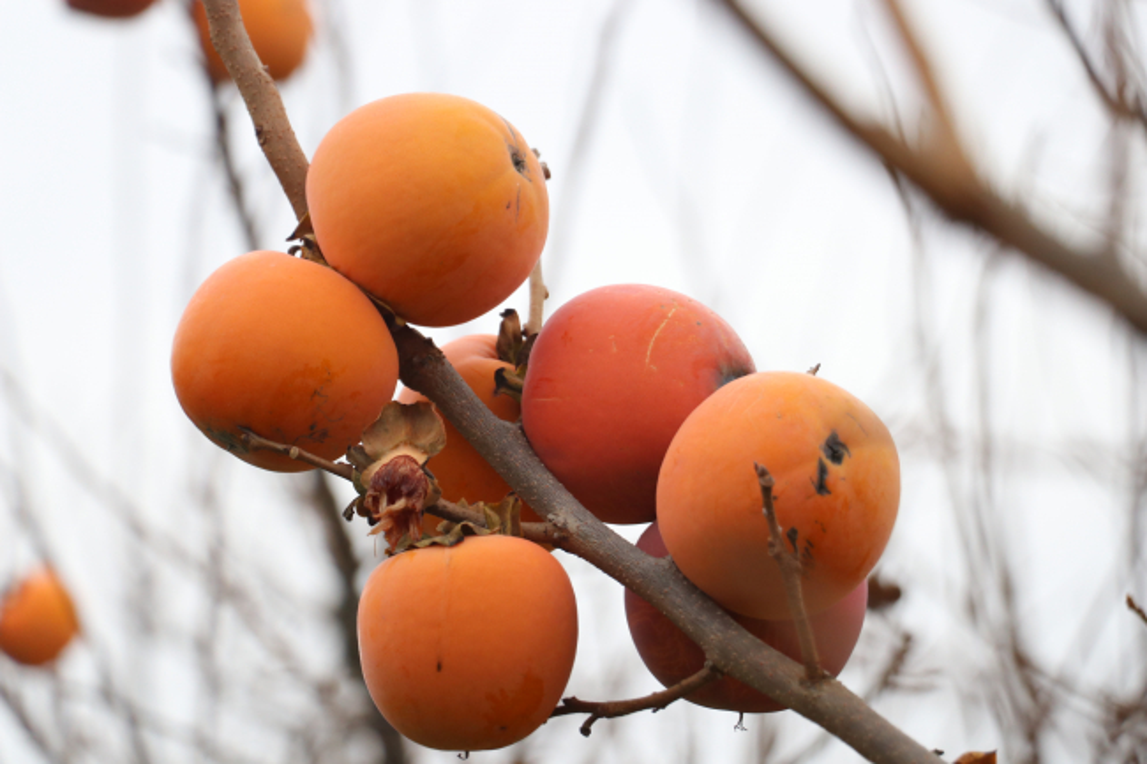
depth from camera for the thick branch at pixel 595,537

44.6 cm

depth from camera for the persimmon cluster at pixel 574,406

47.5 cm

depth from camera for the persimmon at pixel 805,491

41.3 cm

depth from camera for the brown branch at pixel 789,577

38.4 cm

